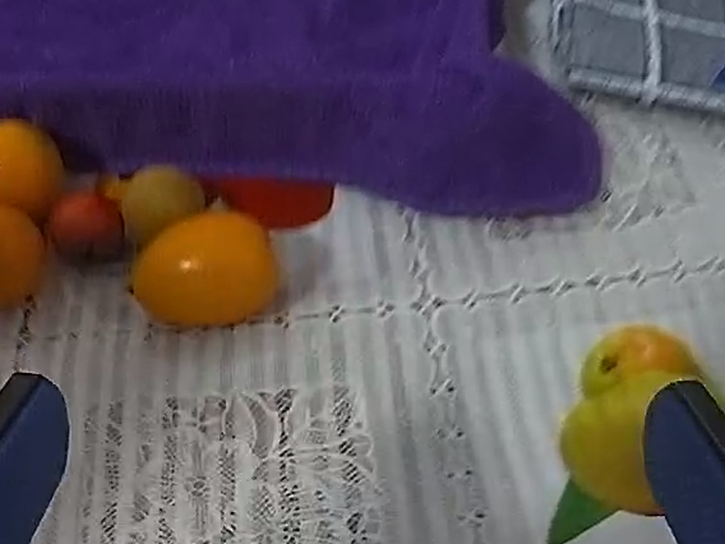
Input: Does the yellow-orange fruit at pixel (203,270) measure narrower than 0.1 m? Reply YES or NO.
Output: YES
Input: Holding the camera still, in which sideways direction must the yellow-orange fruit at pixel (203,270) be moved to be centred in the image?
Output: right
